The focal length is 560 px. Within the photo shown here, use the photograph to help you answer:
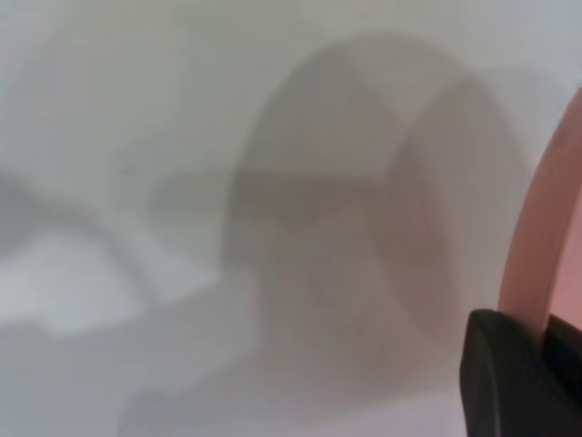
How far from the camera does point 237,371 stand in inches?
7.18

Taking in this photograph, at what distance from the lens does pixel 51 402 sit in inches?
5.84

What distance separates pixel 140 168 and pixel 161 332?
49mm

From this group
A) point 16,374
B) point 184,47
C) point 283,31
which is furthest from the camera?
point 283,31

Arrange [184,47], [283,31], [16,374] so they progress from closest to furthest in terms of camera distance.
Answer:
1. [16,374]
2. [184,47]
3. [283,31]

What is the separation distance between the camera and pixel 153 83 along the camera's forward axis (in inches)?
6.59

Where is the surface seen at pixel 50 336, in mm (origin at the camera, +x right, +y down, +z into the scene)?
(-65, 29, 149)

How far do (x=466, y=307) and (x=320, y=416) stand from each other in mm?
90

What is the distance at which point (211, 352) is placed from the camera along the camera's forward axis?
17.7 cm

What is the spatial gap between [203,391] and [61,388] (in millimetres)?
43

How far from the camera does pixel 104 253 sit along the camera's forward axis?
158 millimetres

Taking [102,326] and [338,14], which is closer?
[102,326]

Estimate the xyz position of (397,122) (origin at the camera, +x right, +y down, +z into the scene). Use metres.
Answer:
(0.041, -0.042, 0.229)

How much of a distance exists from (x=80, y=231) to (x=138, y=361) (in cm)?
4.1

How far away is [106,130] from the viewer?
159 mm

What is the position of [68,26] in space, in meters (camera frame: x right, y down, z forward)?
(-0.062, -0.054, 0.152)

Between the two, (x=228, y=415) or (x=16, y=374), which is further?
(x=228, y=415)

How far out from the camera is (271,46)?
0.631 ft

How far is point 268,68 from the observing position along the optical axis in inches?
7.54

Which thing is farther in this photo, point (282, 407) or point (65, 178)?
point (282, 407)

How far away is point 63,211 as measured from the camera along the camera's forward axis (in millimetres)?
151

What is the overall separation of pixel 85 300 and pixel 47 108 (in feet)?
0.172

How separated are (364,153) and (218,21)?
74 millimetres
